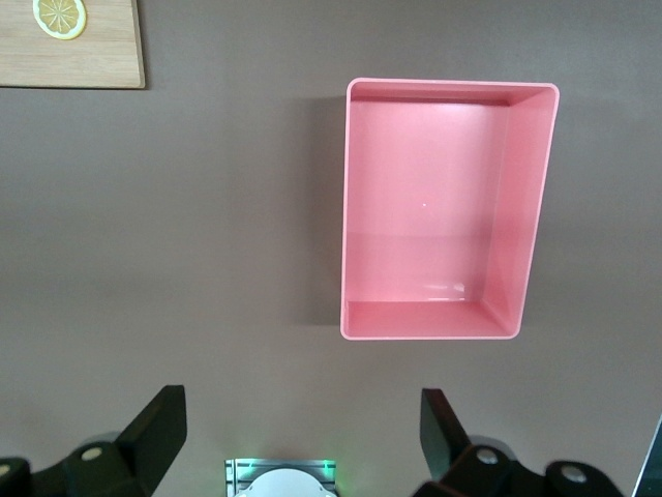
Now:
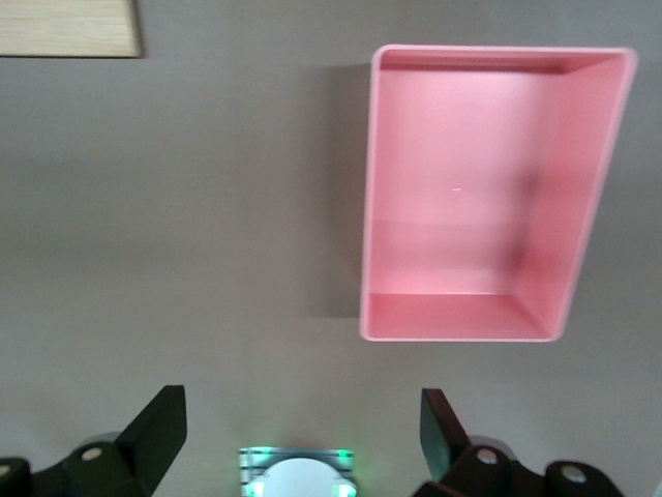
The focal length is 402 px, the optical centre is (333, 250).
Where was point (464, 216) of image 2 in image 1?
[432, 229]
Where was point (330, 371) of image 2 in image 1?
[313, 378]
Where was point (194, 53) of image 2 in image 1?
[193, 86]
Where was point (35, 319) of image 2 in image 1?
[31, 330]
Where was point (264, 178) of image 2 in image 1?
[252, 195]
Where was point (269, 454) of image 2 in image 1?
[253, 466]
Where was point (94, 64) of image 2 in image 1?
[104, 95]
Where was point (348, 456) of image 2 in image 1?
[331, 466]
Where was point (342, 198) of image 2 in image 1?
[323, 212]
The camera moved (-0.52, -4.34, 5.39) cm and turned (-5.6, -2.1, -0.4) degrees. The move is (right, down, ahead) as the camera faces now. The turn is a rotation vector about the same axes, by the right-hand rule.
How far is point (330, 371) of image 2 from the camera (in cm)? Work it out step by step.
In image 1: (313, 378)
Lens distortion: small
Corrected for the turn = (313, 378) rotated by (5.6, 2.1, 0.4) degrees = (327, 336)
Disparity in y = 336 − 371 = -35 px
Pixels from centre = 336 − 250 = 86 px
Depth = (focal length × move down − pixels from centre × move ahead) ÷ disparity = (402 × (-4.34) − 86 × 5.39) ÷ (-35) = (-1744.68 − 463.54) ÷ (-35) = -2208.22 ÷ (-35) = 63.1 cm
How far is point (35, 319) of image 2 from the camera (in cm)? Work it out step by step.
In image 1: (31, 330)
Lens distortion: small
Corrected for the turn = (31, 330) rotated by (5.6, 2.1, 0.4) degrees = (57, 286)
Disparity in y = 286 − 319 = -33 px
Pixels from centre = 286 − 250 = 36 px
Depth = (focal length × move down − pixels from centre × move ahead) ÷ disparity = (402 × (-4.34) − 36 × 5.39) ÷ (-33) = (-1744.68 − 194.04) ÷ (-33) = -1938.72 ÷ (-33) = 58.7 cm
